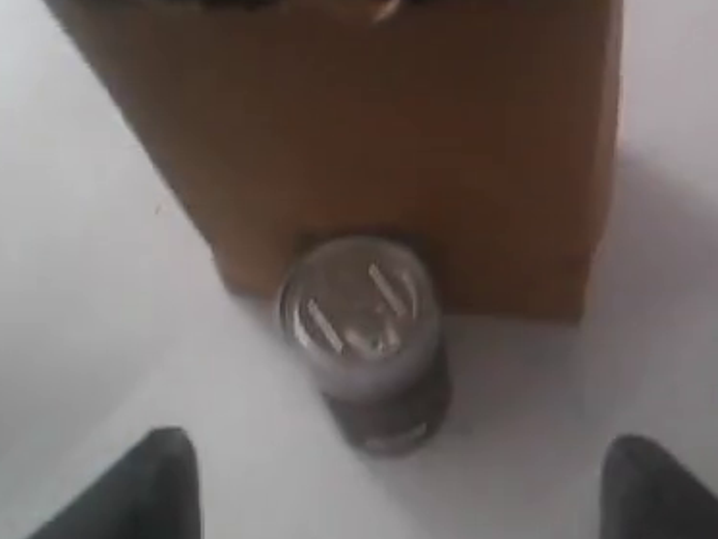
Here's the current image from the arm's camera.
Does the can appear on the left or right relative to the tool tip?
left
